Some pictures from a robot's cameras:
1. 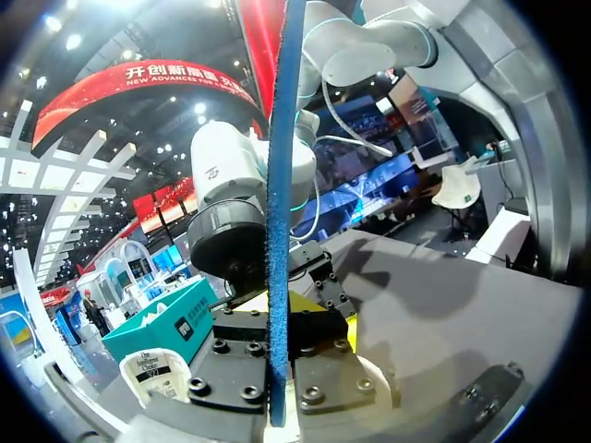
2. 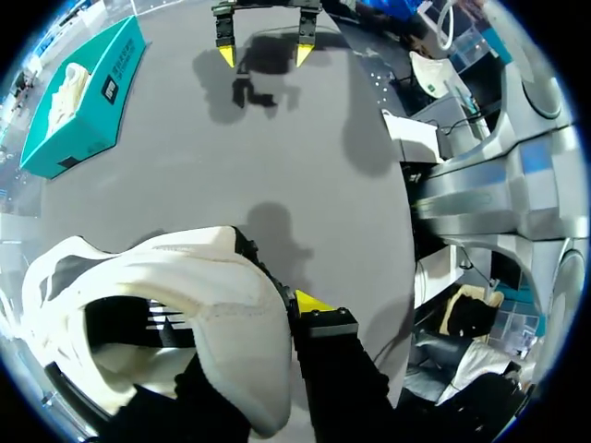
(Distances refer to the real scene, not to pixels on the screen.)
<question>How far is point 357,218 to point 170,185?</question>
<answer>~34.5 centimeters</answer>
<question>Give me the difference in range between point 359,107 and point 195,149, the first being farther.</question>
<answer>~7.7 centimeters</answer>
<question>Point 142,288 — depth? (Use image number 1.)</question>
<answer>~410.1 centimeters</answer>
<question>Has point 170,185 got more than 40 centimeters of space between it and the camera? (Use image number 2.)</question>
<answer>no</answer>
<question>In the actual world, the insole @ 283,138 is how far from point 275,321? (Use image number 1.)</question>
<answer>~6.2 centimeters</answer>
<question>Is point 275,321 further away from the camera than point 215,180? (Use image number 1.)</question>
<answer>no</answer>
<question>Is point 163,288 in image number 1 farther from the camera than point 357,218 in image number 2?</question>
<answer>yes</answer>
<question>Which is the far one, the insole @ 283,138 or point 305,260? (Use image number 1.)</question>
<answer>point 305,260</answer>
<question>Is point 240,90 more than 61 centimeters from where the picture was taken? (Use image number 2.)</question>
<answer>no</answer>
